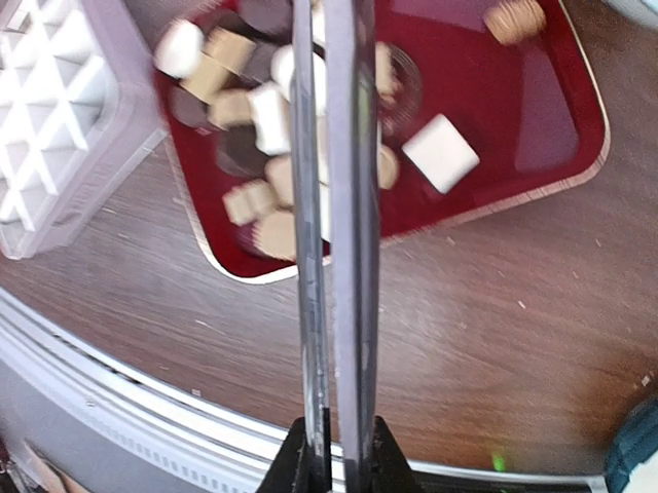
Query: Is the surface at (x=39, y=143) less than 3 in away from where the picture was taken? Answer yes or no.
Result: No
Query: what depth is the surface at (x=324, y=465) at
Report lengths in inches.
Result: Roughly 2.7 in.
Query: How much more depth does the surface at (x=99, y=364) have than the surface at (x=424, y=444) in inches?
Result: Close to 1.7 in.
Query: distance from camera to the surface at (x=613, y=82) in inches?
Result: Around 5.9 in.
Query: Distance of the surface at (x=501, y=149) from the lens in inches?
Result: I'd estimate 6.8 in.
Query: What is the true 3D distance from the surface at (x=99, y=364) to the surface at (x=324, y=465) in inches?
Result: Straight line: 12.0 in.
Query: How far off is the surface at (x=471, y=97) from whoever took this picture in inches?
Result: Its depth is about 6.6 in.
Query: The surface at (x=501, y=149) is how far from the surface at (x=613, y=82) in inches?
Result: Looks like 3.7 in.
